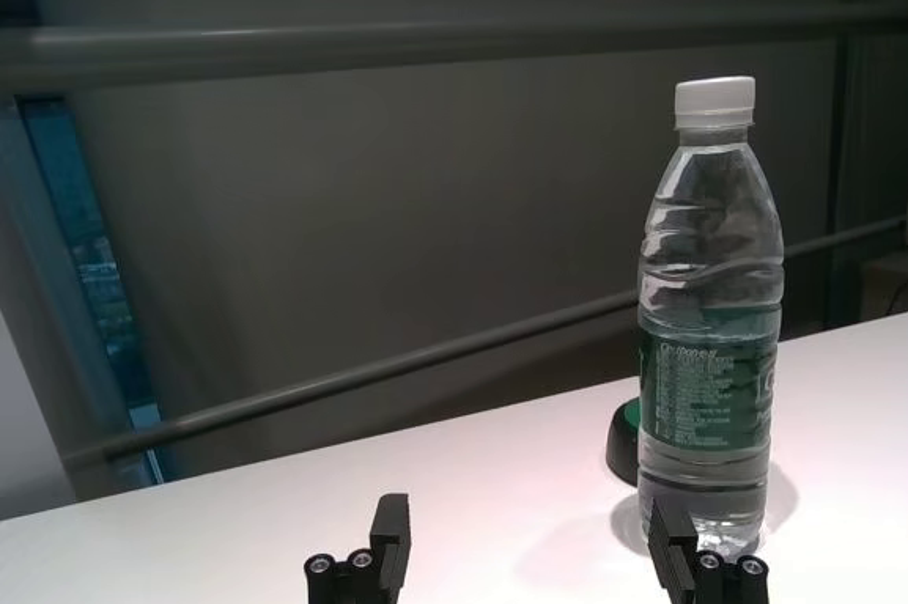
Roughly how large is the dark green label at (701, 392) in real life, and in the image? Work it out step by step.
Real span ≈ 5.4 cm
Endpoints: (641, 389), (772, 397)
Span in the image = √((772 − 641)² + (397 − 389)²) = 131 px
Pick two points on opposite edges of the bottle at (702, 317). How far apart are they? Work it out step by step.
Real span ≈ 5.5 cm
Endpoints: (639, 317), (779, 318)
Span in the image = √((779 − 639)² + (318 − 317)²) = 140 px
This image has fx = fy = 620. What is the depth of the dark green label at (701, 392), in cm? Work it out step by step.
Distance from the camera = focal length × real span ÷ span in the image = 620 × 5.4 ÷ 131 = 25.6 cm
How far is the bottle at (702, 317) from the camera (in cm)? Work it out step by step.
Distance from the camera = focal length × real span ÷ span in the image = 620 × 5.5 ÷ 140 = 24.4 cm
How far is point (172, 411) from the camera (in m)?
0.78
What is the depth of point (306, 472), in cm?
43.1
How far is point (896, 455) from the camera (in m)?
0.37
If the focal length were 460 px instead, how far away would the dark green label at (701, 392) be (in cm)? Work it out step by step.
Distance from the camera = focal length × real span ÷ span in the image = 460 × 5.4 ÷ 131 = 19.0 cm
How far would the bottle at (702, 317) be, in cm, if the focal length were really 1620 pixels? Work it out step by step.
Distance from the camera = focal length × real span ÷ span in the image = 1620 × 5.5 ÷ 140 = 63.6 cm
